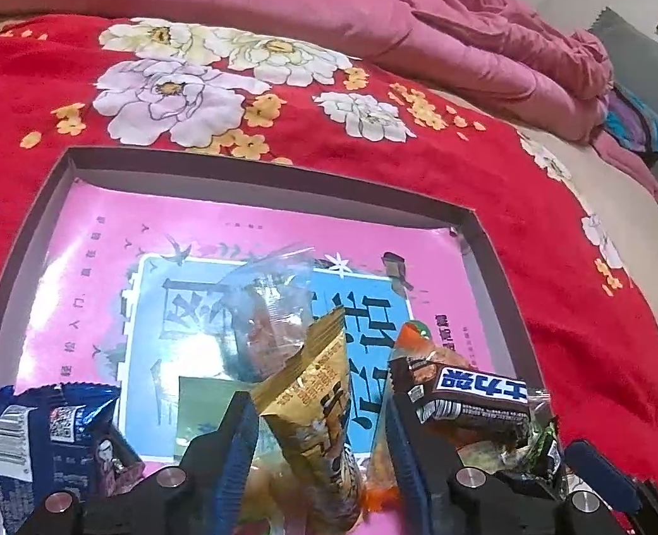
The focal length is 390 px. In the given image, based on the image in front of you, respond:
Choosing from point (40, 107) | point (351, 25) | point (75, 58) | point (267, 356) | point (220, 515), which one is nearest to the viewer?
point (220, 515)

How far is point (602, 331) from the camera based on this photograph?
0.305 meters

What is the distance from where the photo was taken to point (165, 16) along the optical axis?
41.6 cm

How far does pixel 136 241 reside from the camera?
20.9cm

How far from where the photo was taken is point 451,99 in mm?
596

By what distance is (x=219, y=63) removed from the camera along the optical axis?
0.373 metres

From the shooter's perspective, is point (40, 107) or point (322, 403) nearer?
point (322, 403)

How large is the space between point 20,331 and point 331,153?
264 millimetres

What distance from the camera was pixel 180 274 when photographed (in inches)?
8.16

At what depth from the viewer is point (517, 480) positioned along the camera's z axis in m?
0.130

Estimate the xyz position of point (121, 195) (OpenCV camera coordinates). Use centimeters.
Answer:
(-13.2, -4.8, 22.2)

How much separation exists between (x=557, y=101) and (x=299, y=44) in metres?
0.617

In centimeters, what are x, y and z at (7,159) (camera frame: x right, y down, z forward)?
(-23.3, -8.6, 20.6)

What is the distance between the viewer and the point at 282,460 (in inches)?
5.25

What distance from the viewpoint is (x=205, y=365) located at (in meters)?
0.181

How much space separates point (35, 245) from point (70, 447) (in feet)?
0.418

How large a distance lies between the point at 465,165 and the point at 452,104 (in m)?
0.172

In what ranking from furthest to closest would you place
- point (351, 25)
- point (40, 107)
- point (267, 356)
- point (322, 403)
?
1. point (351, 25)
2. point (40, 107)
3. point (267, 356)
4. point (322, 403)

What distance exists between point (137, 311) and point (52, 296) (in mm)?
50

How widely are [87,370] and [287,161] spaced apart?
0.724ft

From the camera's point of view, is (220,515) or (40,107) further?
(40,107)

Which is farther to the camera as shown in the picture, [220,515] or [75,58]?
[75,58]

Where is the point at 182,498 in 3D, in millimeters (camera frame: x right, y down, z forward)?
(-30, 47, 66)
